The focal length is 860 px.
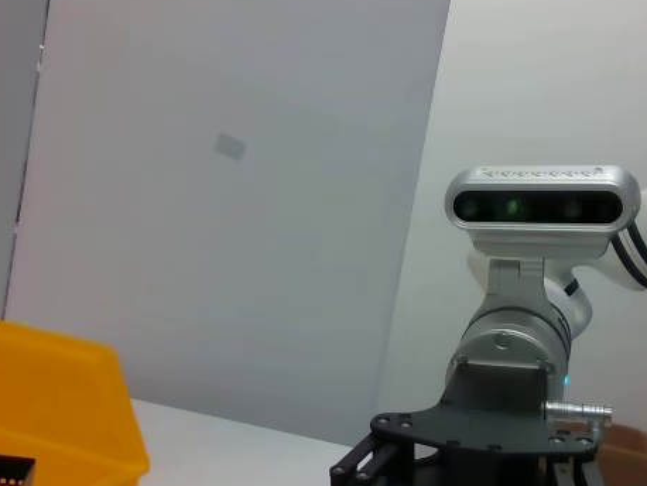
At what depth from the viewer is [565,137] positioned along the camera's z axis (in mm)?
2662

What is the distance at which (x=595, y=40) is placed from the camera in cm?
264.6

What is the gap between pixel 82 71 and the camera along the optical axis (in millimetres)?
877

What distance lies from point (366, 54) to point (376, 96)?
4.4 centimetres

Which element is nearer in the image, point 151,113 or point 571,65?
point 151,113

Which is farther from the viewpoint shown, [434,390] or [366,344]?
[434,390]

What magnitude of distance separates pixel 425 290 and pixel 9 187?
2.08 metres

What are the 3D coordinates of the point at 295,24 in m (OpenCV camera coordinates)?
(-0.028, -0.223, 0.891)

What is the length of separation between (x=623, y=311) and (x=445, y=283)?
1.994ft

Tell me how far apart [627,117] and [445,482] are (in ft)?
8.24

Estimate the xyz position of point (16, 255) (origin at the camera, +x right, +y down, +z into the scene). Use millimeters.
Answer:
(-314, 13, 881)

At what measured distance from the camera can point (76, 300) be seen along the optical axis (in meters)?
0.89

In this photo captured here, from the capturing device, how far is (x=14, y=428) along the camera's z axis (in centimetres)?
49.1

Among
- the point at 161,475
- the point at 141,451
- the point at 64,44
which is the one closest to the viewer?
the point at 141,451

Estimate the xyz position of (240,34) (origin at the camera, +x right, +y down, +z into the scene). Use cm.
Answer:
(-8.4, -21.2, 88.7)

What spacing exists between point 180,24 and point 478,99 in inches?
73.89

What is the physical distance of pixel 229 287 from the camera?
90.2 centimetres

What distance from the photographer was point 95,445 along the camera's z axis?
1.571ft

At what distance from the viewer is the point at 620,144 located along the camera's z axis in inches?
105.36

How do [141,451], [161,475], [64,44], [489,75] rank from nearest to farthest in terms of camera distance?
[141,451], [161,475], [64,44], [489,75]

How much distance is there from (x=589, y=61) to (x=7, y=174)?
2172 mm

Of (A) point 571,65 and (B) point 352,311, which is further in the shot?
(A) point 571,65

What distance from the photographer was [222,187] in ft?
2.94
